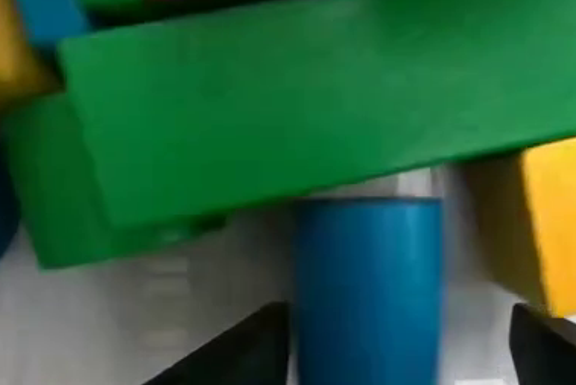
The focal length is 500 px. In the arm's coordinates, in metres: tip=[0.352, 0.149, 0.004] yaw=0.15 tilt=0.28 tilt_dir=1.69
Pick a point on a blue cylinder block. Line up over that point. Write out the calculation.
Blue cylinder block: pixel (365, 330)
Spot straight below the gripper: (404, 323)
Offset right in the image ≈ -0.008 m
Offset up in the image ≈ 0.004 m
Image right, in the arm's axes = (cos(yaw), sin(yaw)) = (cos(0.15), sin(0.15)) = (0.989, 0.149)
Image up, in the arm's axes = (-sin(yaw), cos(yaw)) = (-0.149, 0.989)
Move = offset right · image right + offset up · image up = -0.008 · (0.989, 0.149) + 0.004 · (-0.149, 0.989) = (-0.009, 0.003) m
Target = tip + move = (0.352, 0.149) + (-0.009, 0.003) = (0.343, 0.152) m
Length of the move = √((-0.009)² + 0.003²) = 0.009 m
Lined up to begin with (within 0.02 m)? 0.009 < 0.02, so yes
